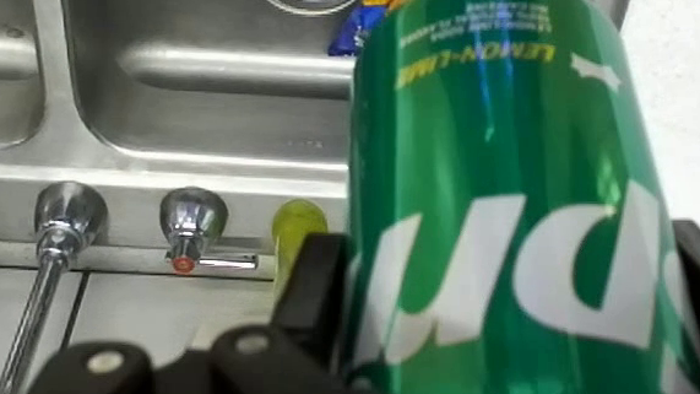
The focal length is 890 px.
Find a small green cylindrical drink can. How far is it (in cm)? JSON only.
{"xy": [521, 332], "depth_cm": 12.3}
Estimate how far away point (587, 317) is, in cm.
12.4
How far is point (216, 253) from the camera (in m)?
0.772
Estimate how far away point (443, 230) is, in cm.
13.7
